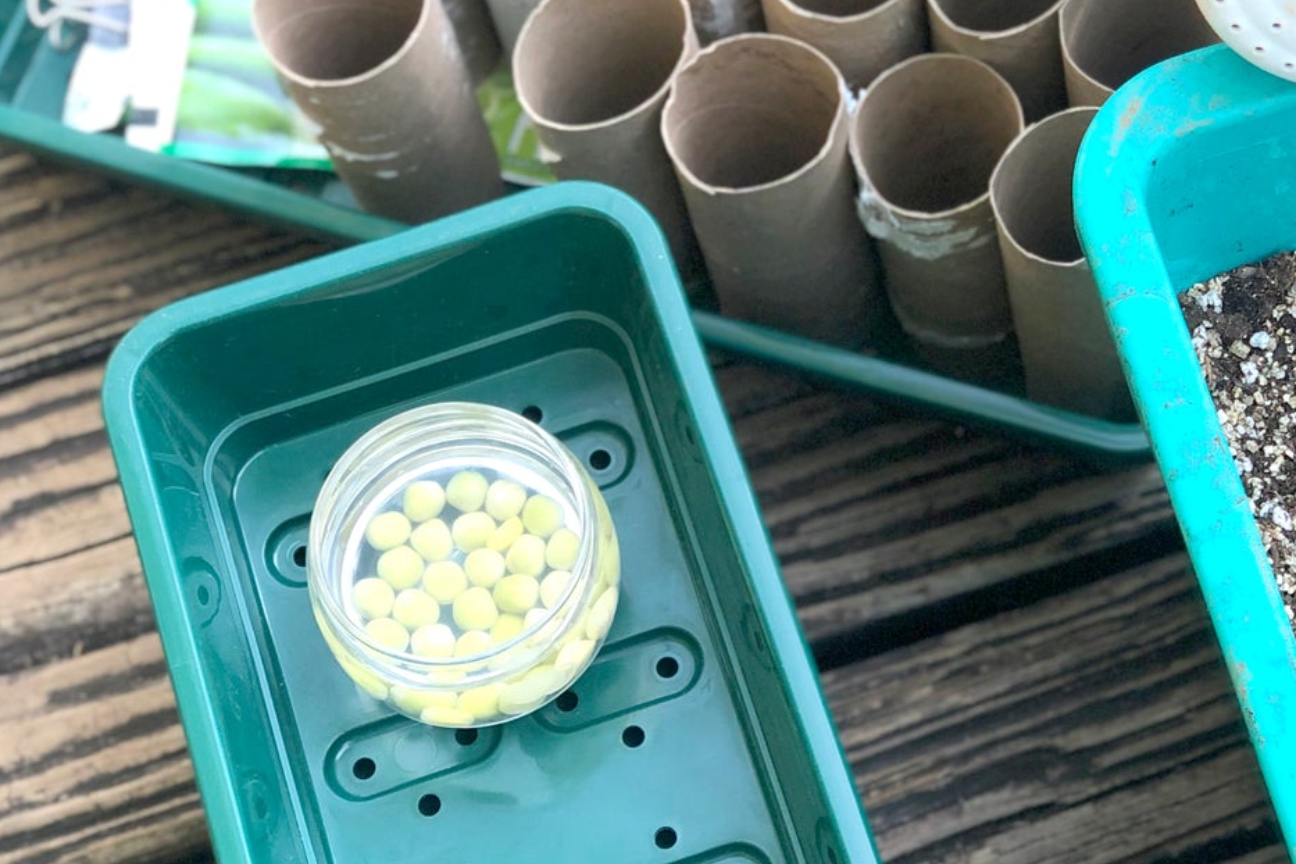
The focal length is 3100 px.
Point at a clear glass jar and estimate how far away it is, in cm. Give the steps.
Position in the image: (464, 566)
Edges: (407, 413), (516, 718)
Apparent span = sqrt((516 - 407)^2 + (718 - 413)^2) = 324 px
Physical span: about 7.7 cm
Depth = focal length * physical span / apparent span = 3100 * 7.7 / 324 = 73.7 cm
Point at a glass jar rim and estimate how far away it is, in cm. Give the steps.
Position in the image: (385, 471)
Edges: (411, 407), (485, 682)
Apparent span = sqrt((485 - 411)^2 + (682 - 407)^2) = 285 px
Physical span: about 6.7 cm
Depth = focal length * physical span / apparent span = 3100 * 6.7 / 285 = 72.9 cm
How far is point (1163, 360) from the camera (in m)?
0.665
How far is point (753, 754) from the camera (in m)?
0.740
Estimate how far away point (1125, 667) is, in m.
0.813
